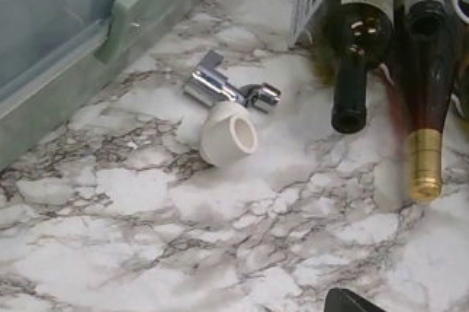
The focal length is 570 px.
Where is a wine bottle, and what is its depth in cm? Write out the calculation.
Position in the image: (356, 25)
Edge pixels: (316, 29), (387, 51)
Apparent span = √((387 − 316)² + (51 − 29)²) = 74 px
Physical span ≈ 6.8 cm
Depth = focal length × physical span / apparent span = 570 × 6.8 / 74 = 52.4 cm
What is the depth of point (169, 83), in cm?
50.2
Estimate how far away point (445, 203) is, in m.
0.554
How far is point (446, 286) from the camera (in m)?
0.505
